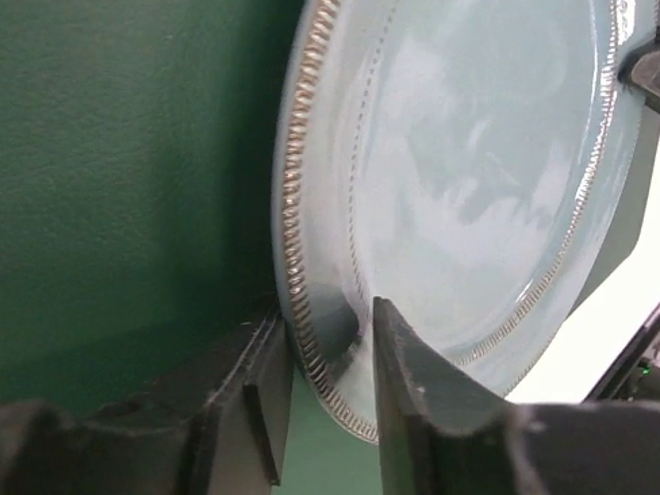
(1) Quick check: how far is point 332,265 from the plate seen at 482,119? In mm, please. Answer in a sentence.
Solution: Taking depth into account, point 332,265 and the plate seen at 482,119 are 81 millimetres apart.
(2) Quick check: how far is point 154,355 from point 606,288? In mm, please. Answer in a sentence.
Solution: Taking depth into account, point 154,355 and point 606,288 are 346 millimetres apart.
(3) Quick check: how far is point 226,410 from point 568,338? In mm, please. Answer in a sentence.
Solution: Taking depth into account, point 226,410 and point 568,338 are 321 millimetres apart.
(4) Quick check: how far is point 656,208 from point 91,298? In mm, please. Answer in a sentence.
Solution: Taking depth into account, point 656,208 and point 91,298 are 423 millimetres apart.
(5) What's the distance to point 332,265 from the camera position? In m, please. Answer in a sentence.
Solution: From the lens, point 332,265 is about 0.136 metres away.
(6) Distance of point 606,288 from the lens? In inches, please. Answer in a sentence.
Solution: Point 606,288 sits 14.7 inches from the camera.
